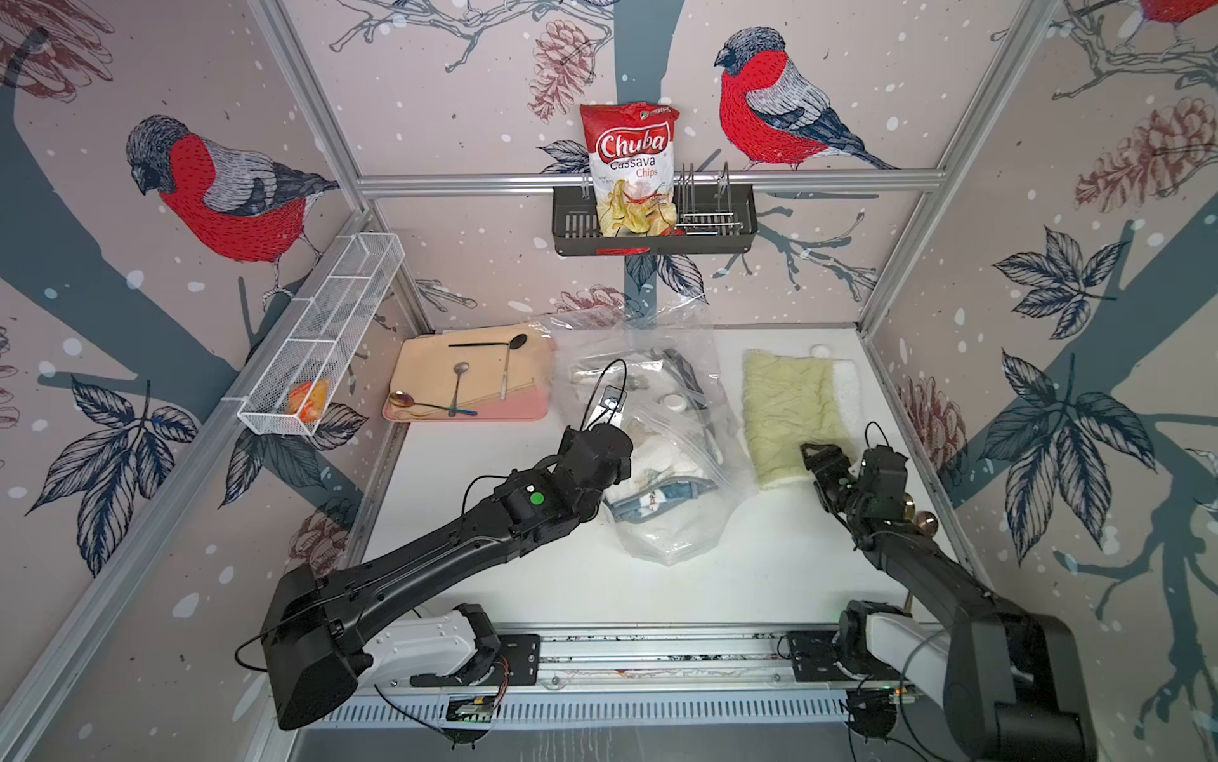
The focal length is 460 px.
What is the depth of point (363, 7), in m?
0.739
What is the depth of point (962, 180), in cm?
92.6
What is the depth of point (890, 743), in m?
0.679
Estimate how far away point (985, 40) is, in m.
0.781
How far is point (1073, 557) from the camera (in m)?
0.713
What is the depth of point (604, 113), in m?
0.829
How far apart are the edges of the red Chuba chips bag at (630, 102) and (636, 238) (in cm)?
23.8
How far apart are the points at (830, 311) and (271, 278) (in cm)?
124.5
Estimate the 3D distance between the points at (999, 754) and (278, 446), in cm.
98.6
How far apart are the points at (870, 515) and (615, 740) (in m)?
0.504
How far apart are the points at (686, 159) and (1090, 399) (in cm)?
78.5
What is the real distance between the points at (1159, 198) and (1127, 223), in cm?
4.2
